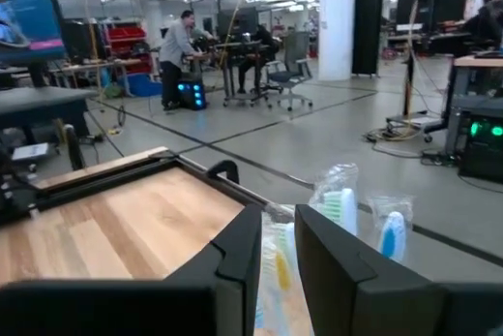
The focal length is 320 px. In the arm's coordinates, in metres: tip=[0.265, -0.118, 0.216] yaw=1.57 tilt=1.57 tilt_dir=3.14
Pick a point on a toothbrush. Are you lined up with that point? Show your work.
Toothbrush: pixel (393, 243)
Where the gripper would land if lowered vertically: below the image
Gap right in the image ≈ 0.064 m
Gap up in the image ≈ 0.046 m
Image right, in the arm's axes = (cos(yaw), sin(yaw)) = (cos(1.57), sin(1.57)) = (0.001, 1.000)
Image up, in the arm's axes = (-sin(yaw), cos(yaw)) = (-1.000, 0.001)
Move = gap right * image right + gap up * image up = 0.064 * (0.001, 1.000) + 0.046 * (-1.000, 0.001) = (-0.046, 0.064) m
New position = tip + move = (0.265, -0.118) + (-0.046, 0.064) = (0.219, -0.054) m
Length of the move = sqrt((-0.046)^2 + 0.064^2) = 0.079 m
Lined up (within 0.02 m)? 0.079 >= 0.02, so no
